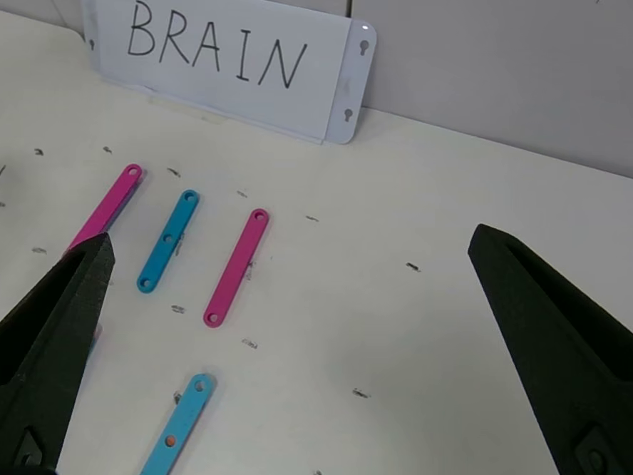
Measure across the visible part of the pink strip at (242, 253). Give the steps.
Real span ≈ 12.9 cm
Edge pixels: (209, 326), (264, 209)
Apparent span = √((264 - 209)² + (326 - 209)²) = 129 px
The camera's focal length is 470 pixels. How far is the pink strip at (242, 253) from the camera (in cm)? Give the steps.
Depth = focal length × real span / apparent span = 470 × 12.9 / 129 = 47.0 cm
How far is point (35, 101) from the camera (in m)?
0.579
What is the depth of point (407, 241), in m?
0.443
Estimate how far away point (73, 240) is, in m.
0.485
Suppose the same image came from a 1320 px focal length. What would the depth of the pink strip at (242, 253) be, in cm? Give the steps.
Depth = focal length × real span / apparent span = 1320 × 12.9 / 129 = 132.0 cm
